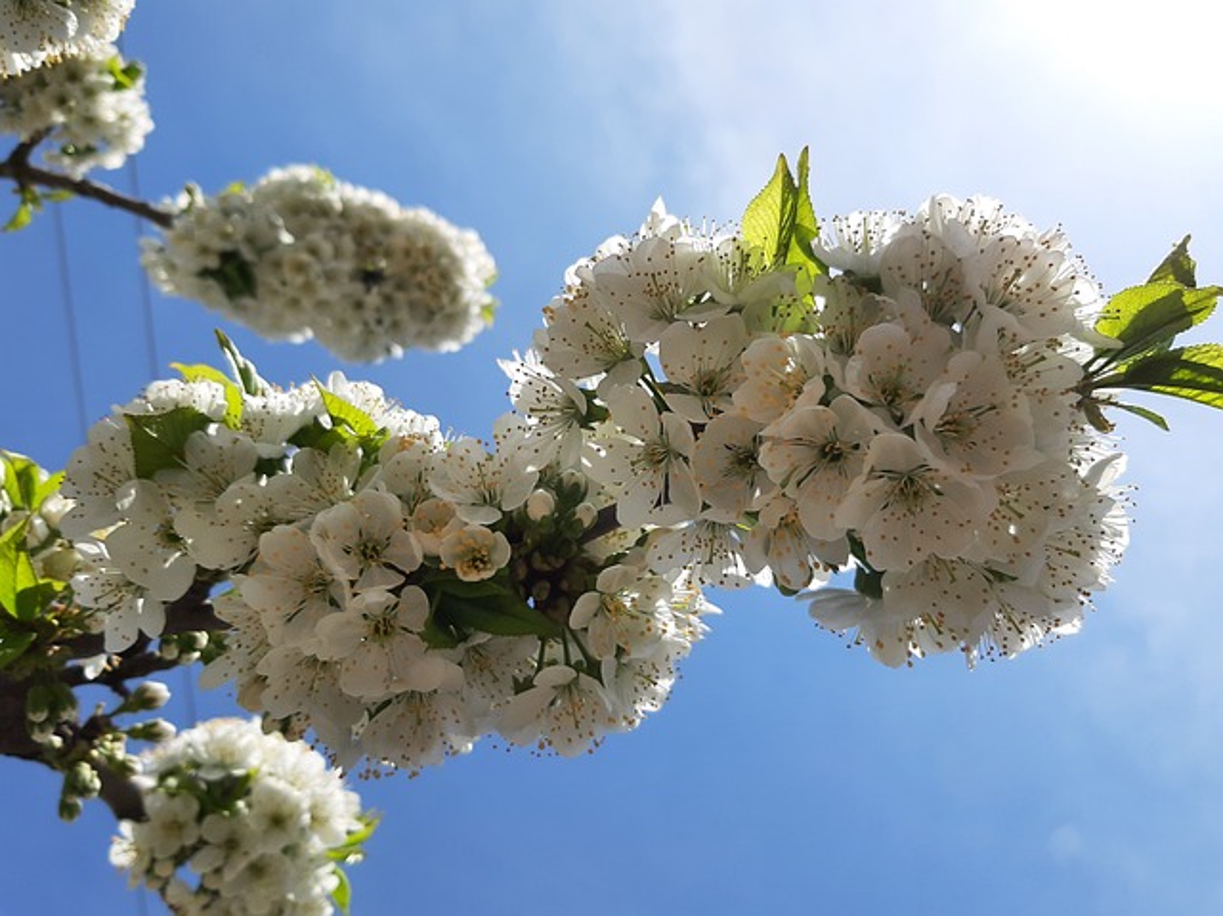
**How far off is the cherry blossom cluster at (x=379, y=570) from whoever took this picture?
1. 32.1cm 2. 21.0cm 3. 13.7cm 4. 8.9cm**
1

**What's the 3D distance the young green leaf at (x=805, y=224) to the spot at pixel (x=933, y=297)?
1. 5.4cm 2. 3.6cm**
2

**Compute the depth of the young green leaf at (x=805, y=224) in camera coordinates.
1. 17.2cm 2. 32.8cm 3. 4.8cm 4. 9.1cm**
2

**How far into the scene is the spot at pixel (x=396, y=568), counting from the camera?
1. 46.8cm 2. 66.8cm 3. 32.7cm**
3

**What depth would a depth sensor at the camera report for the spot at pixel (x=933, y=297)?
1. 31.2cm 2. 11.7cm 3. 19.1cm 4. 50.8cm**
1

